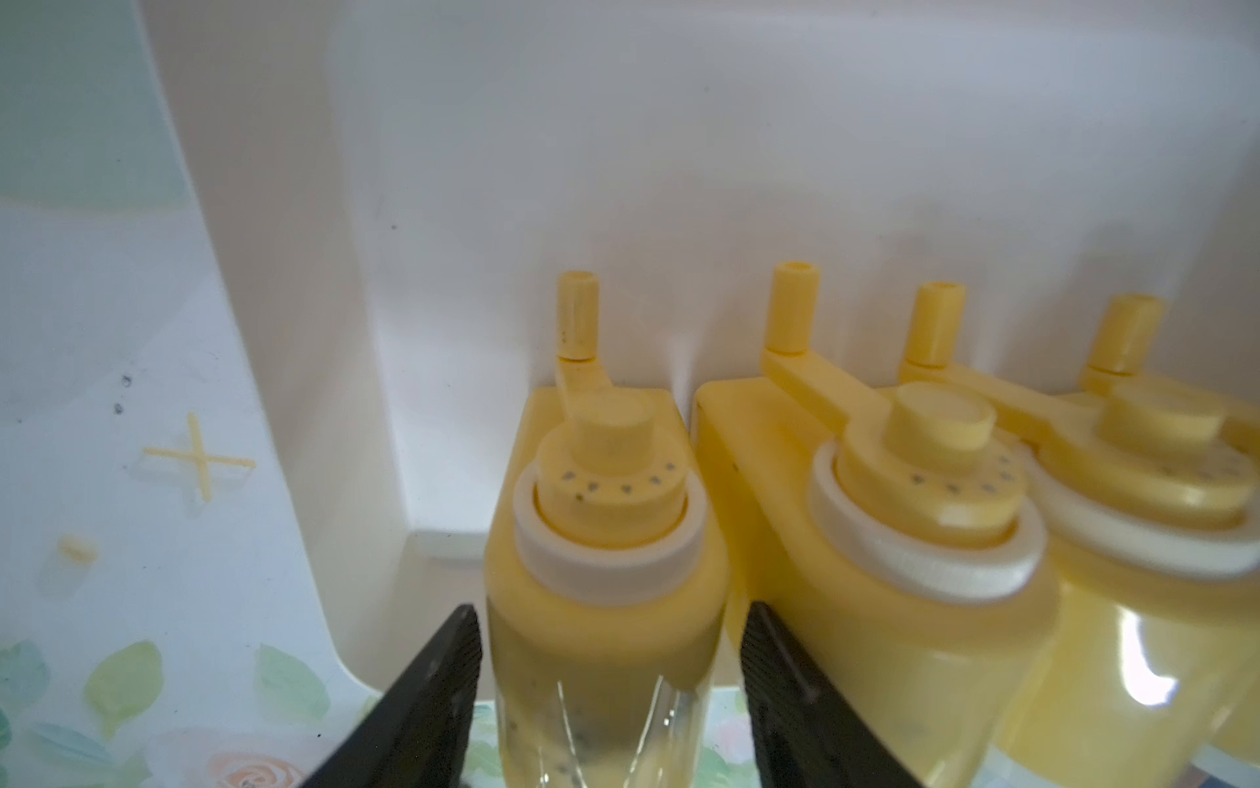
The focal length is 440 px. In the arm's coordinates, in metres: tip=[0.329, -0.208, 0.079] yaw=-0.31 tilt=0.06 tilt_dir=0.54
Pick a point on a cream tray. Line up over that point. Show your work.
Cream tray: at (681, 171)
Going straight down, the gripper lands at: (617, 631)
Error right in the picture ≈ 0.021 m
Error up in the picture ≈ 0.085 m
Picture right, in the arm's axes = (cos(yaw), sin(yaw)) = (cos(-0.31), sin(-0.31)) = (0.952, -0.305)
Picture up, in the arm's axes = (-sin(yaw), cos(yaw)) = (0.305, 0.952)
Move = error right · picture right + error up · picture up = 0.021 · (0.952, -0.305) + 0.085 · (0.305, 0.952) = (0.046, 0.075) m
Goal = tip + move = (0.329, -0.208) + (0.046, 0.075) = (0.375, -0.133) m
Distance to move = √(0.046² + 0.075²) = 0.088 m
Already lined up (within 0.02 m)? 0.088 ≥ 0.02, so no
